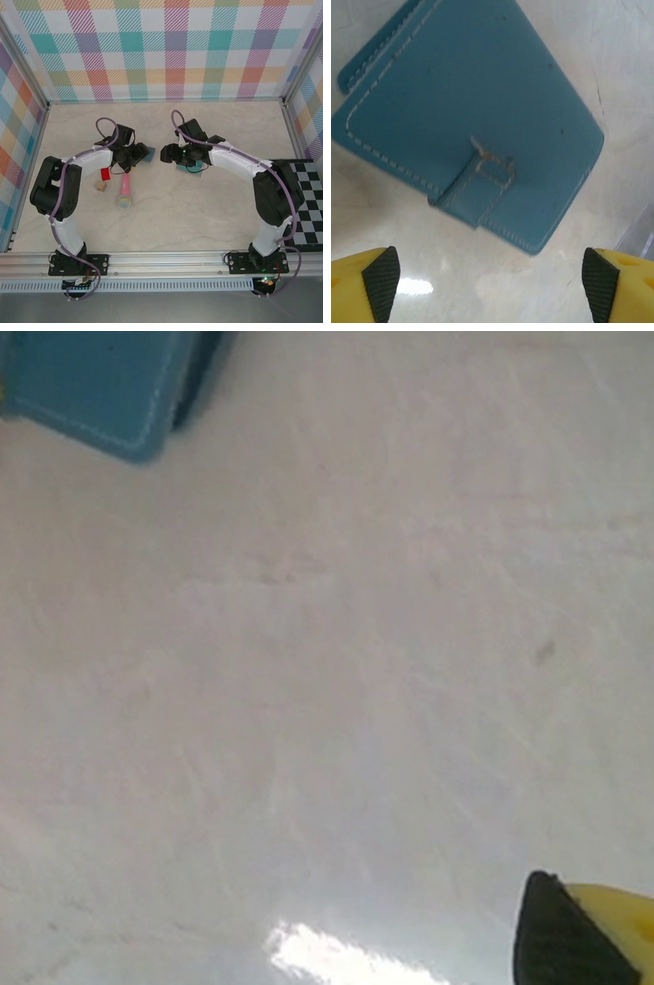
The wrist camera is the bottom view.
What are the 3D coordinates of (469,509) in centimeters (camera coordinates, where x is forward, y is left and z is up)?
(18.3, -2.6, 2.8)

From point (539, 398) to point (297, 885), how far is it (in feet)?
0.362

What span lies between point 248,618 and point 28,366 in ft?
0.232

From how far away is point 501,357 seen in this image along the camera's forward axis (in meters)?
0.176

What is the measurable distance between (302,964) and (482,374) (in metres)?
0.127

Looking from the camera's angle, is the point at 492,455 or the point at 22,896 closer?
the point at 492,455

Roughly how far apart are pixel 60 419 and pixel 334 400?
56 mm

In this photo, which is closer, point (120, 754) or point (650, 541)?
point (650, 541)

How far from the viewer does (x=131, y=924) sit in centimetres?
23.3

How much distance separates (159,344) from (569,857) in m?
0.122

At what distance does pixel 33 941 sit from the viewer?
0.817 feet

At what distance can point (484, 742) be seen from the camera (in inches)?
7.42

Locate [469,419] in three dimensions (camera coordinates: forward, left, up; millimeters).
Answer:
(180, -26, 45)

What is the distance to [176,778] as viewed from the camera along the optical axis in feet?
0.727

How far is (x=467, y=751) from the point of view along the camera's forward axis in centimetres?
19.0

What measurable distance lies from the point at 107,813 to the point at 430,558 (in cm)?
10.2

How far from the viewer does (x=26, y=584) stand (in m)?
0.235

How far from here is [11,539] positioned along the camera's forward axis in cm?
23.5

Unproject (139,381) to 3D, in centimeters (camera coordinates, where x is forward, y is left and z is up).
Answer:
(18.3, 3.7, 5.4)

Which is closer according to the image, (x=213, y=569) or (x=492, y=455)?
(x=492, y=455)

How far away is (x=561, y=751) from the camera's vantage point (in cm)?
18.2

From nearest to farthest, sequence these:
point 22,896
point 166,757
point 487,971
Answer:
point 487,971, point 166,757, point 22,896

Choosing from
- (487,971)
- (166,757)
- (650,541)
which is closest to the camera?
(650,541)
